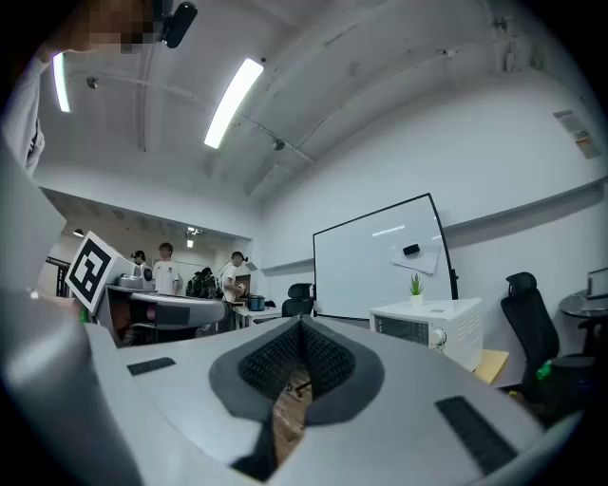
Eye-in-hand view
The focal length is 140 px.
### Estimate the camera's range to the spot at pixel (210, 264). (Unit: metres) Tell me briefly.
The spot at pixel (210, 264) sits 5.322 metres from the camera.

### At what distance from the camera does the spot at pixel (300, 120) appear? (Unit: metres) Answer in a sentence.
The camera sees the spot at pixel (300, 120) at a depth of 1.604 metres.

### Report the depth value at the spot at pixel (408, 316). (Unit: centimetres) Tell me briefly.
The depth of the spot at pixel (408, 316) is 38.2 centimetres.

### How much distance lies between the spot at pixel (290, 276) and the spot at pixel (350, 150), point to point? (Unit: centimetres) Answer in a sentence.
A straight line from the spot at pixel (290, 276) to the spot at pixel (350, 150) would be 206.5 centimetres long.

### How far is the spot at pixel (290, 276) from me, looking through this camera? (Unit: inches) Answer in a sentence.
In this image, the depth of the spot at pixel (290, 276) is roughly 89.9 inches.

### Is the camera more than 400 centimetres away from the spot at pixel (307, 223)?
No

